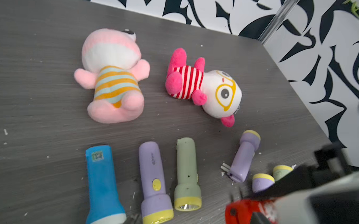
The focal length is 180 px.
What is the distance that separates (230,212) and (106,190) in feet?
0.560

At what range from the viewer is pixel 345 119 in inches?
24.36

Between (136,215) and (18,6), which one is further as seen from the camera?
(18,6)

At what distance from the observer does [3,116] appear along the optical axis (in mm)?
290

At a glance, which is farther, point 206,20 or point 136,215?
point 206,20

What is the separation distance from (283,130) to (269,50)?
0.521m

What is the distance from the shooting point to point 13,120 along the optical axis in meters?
0.290

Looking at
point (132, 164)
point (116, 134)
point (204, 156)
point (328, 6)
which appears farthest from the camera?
point (328, 6)

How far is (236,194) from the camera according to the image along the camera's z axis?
0.344 meters

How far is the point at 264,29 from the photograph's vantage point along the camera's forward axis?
0.852 metres

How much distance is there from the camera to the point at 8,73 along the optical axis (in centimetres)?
33.1

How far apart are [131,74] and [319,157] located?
0.304 m

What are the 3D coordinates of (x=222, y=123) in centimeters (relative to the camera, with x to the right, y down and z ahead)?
(10.2, 2.5, 40.5)

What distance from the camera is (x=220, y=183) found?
1.137ft

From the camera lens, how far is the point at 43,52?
0.381 meters

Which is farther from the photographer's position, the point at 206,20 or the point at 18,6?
the point at 206,20

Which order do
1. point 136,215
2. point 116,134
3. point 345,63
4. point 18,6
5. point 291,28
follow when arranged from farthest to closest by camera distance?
point 291,28 → point 345,63 → point 18,6 → point 116,134 → point 136,215

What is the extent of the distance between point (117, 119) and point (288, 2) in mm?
875

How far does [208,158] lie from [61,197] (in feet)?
0.843

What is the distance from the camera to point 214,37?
2.288 ft

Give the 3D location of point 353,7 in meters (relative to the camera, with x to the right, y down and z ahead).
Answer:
(0.613, -0.345, 0.594)

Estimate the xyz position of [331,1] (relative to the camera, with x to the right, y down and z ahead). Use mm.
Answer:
(582, -392, 650)

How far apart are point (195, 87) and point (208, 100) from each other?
0.125 feet
